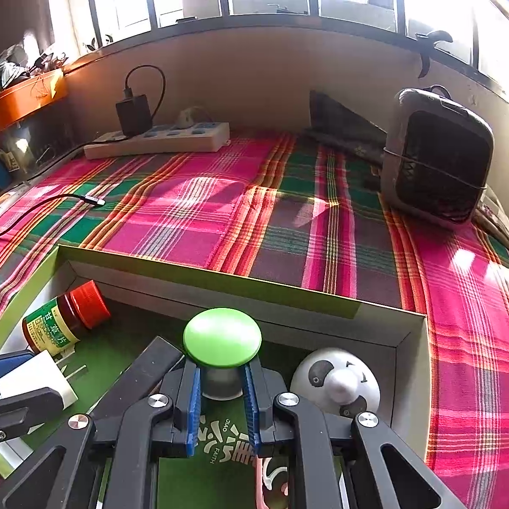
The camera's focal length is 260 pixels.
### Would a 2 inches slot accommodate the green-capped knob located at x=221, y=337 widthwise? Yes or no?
Yes.

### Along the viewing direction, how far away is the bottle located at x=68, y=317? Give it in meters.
0.132

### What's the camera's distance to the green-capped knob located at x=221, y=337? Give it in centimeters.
10.6

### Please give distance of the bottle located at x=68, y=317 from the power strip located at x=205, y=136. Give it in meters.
0.299

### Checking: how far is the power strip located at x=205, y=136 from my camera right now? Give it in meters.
0.319

